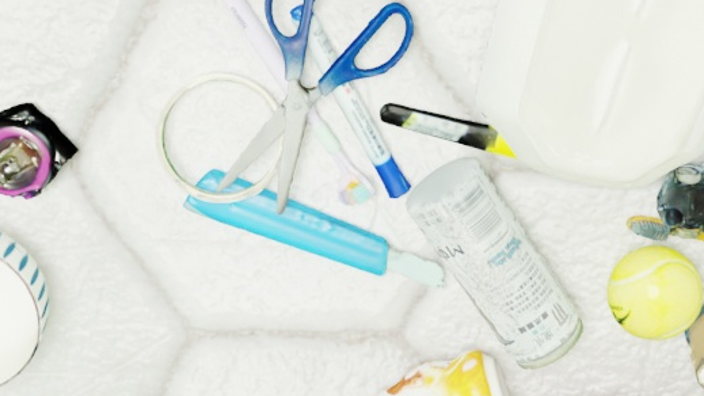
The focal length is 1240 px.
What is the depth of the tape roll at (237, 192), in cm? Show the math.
Endpoints: (219, 72), (219, 204)
Physical size: about 8.7 cm
Size in pixels = 204 - 72 = 132 px
Depth = focal length * physical size / size in pixels = 1240 * 8.7 / 132 = 81.7 cm
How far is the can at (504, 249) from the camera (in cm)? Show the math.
Endpoints: (432, 171), (559, 359)
Physical size: about 15.4 cm
Size in pixels = sqrt((559 - 432)^2 + (359 - 171)^2) = 227 px
Depth = focal length * physical size / size in pixels = 1240 * 15.4 / 227 = 84.1 cm
